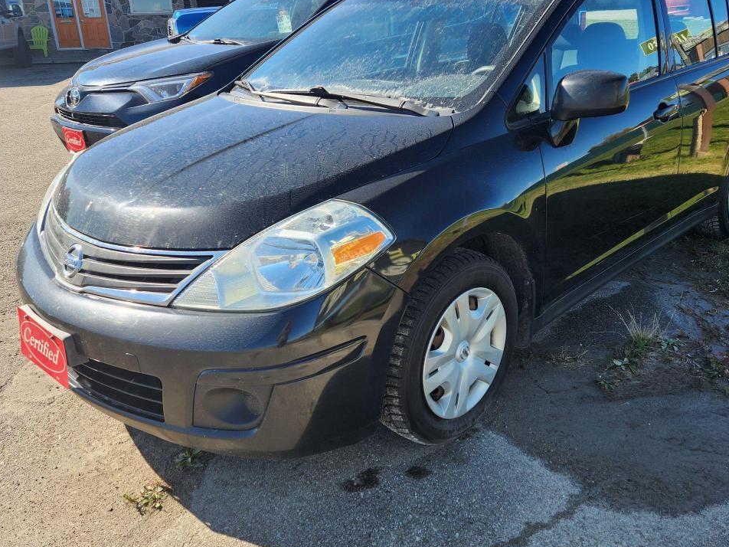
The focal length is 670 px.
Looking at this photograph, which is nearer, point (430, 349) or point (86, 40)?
point (430, 349)

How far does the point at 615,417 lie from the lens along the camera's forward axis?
2.71 metres

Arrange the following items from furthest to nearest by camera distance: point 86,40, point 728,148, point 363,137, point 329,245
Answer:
point 86,40, point 728,148, point 363,137, point 329,245

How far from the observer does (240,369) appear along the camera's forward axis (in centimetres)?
197

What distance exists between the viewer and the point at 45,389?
309cm

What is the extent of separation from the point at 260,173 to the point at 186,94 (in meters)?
3.58

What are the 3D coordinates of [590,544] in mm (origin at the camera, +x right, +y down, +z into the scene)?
(708, 848, 2097)

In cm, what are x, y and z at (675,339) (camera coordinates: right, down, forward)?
(157, 33, 331)

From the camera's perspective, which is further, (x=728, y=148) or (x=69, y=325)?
(x=728, y=148)

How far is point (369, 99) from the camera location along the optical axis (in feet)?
9.00

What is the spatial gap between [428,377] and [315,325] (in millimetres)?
580

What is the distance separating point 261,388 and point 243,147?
0.96 meters

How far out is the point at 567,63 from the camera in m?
2.80

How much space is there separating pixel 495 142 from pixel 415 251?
0.62 metres

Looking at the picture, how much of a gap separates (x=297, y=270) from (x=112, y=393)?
0.78 metres

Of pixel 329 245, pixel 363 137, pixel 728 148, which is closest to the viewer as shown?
pixel 329 245

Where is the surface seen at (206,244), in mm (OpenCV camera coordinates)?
(-485, -92, 2082)

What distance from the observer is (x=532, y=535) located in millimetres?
2149

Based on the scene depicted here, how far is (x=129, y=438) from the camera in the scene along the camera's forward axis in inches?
108

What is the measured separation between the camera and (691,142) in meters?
3.53

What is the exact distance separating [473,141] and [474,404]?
101 centimetres

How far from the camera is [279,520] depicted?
229 cm

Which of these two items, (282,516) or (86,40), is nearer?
(282,516)
